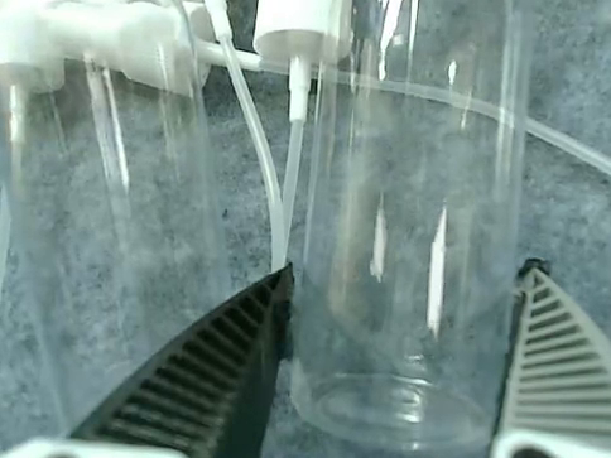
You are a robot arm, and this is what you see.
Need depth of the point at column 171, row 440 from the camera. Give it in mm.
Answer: Roughly 85mm
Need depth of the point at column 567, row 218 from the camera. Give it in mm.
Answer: Roughly 129mm
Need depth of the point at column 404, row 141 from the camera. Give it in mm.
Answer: Roughly 129mm
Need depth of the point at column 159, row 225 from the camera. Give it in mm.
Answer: Roughly 155mm
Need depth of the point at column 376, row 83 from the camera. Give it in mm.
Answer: Roughly 130mm
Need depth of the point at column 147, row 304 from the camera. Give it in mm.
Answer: Roughly 154mm
